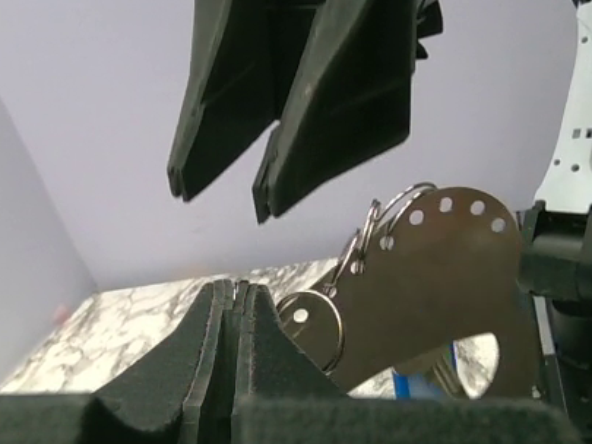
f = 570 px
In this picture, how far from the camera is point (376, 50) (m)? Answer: Along the camera's viewing axis, point (376, 50) is 0.210 m out.
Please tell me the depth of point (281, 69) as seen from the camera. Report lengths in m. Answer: Point (281, 69) has a depth from the camera of 0.241 m.
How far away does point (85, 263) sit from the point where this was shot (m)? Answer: The distance from the camera to point (85, 263) comes out to 1.046 m.
